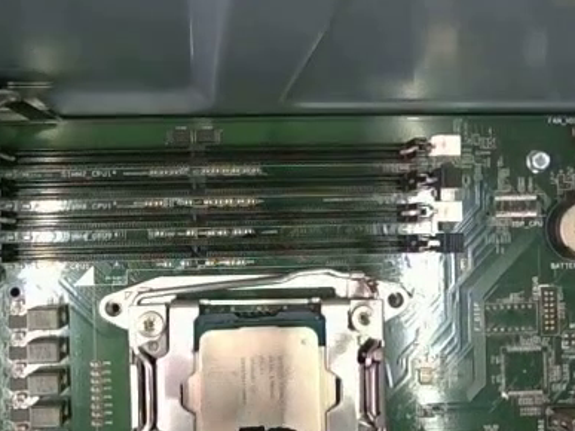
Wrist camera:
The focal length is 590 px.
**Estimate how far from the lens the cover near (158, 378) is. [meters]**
Approximately 0.185 m.

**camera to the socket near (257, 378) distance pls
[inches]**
That's 7.4 in.

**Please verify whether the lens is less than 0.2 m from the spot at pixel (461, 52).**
Yep

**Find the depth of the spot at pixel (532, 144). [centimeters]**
I'd say 21.3 cm.

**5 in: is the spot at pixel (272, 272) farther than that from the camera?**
Yep

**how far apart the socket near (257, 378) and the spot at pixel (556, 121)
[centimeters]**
roughly 13.6 cm

